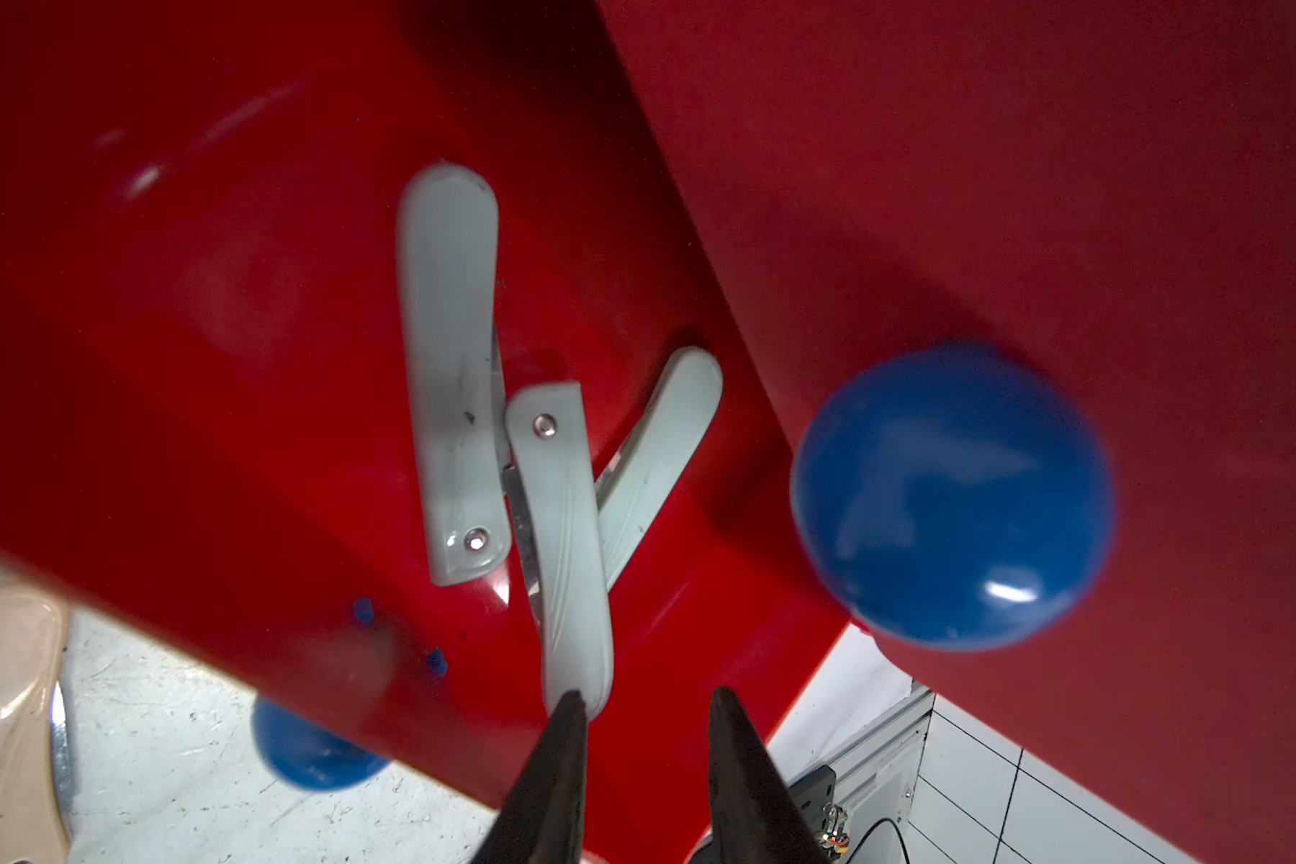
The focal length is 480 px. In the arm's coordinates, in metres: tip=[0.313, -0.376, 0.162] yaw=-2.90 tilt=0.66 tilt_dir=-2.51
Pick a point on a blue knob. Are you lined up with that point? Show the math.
Blue knob: pixel (952, 496)
Where the gripper would land if it went straight down: (520, 592)
Error right in the image ≈ 0.002 m
Error up in the image ≈ 0.056 m
Image right, in the arm's axes = (cos(yaw), sin(yaw)) = (cos(-2.90), sin(-2.90)) = (-0.971, -0.239)
Image up, in the arm's axes = (-sin(yaw), cos(yaw)) = (0.239, -0.971)
Move = error right × image right + error up × image up = 0.002 × (-0.971, -0.239) + 0.056 × (0.239, -0.971) = (0.011, -0.055) m
New position = tip + move = (0.313, -0.376) + (0.011, -0.055) = (0.324, -0.431) m
Distance to move = √(0.011² + (-0.055)²) = 0.056 m
Lined up (within 0.02 m)? 0.056 ≥ 0.02, so no
